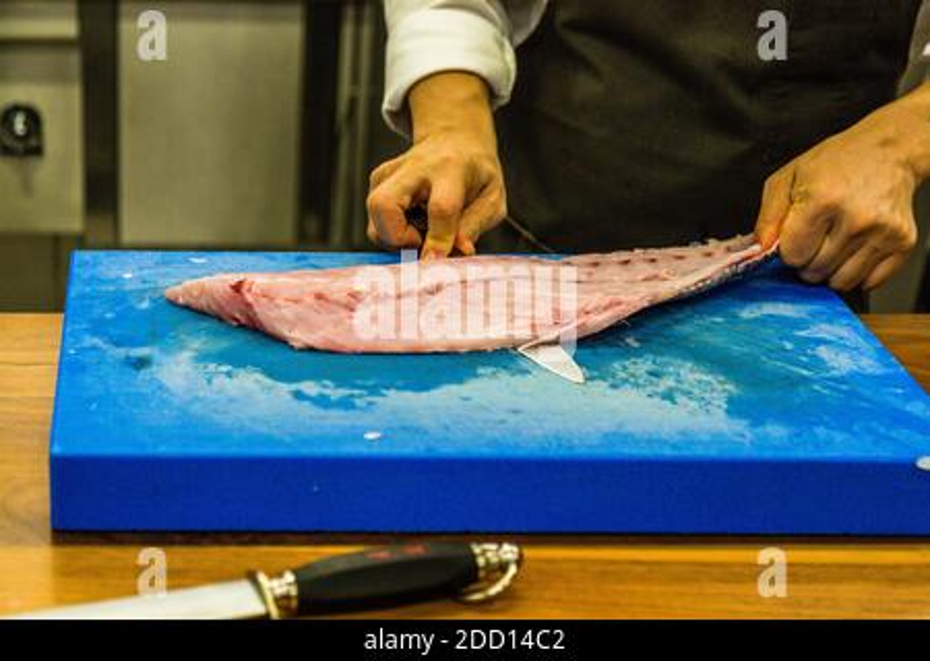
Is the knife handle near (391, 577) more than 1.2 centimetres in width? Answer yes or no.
Yes.
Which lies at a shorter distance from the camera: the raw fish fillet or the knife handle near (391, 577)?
The knife handle.
